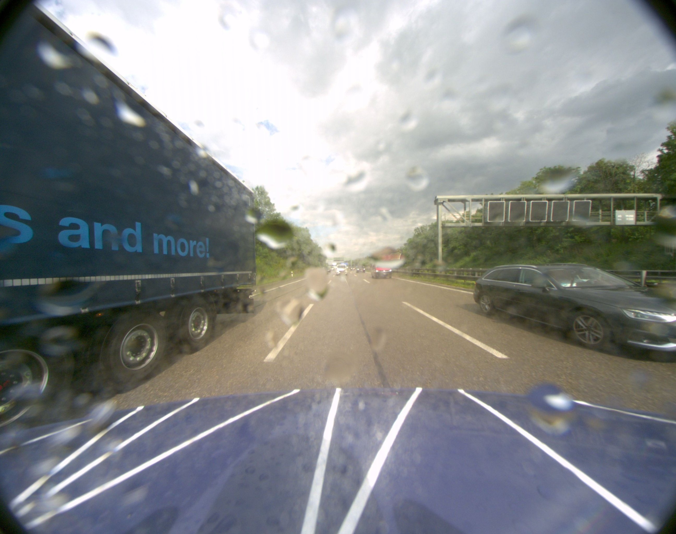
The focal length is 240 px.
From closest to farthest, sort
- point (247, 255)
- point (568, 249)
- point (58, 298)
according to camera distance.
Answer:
point (58, 298), point (247, 255), point (568, 249)

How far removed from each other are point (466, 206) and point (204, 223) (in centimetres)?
2397

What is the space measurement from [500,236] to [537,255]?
9.98m

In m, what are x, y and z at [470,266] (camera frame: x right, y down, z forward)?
(32.83, -0.87, 59.37)

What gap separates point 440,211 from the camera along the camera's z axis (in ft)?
72.5

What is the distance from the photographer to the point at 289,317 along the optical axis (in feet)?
26.2

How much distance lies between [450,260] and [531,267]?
35.3 m

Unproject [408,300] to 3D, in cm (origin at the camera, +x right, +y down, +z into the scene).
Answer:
(314, 140, 1086)

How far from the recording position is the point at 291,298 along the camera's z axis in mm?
13253

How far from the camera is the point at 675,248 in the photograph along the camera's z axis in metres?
22.6

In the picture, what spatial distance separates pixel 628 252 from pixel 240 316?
146ft

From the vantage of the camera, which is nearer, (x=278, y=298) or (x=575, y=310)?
(x=575, y=310)

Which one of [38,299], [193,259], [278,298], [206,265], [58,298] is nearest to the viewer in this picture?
[38,299]

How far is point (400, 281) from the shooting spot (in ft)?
73.6

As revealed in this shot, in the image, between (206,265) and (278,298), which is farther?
(278,298)

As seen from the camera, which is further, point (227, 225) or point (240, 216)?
point (240, 216)

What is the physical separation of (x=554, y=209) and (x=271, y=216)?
46.7 metres

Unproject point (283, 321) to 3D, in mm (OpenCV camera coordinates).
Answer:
(-1720, 1601, 7334)

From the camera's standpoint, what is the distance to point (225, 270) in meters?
5.36

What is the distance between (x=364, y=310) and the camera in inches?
342

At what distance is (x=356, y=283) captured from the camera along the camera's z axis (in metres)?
22.7

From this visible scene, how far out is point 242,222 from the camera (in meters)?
6.54

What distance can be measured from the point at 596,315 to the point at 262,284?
24.7m
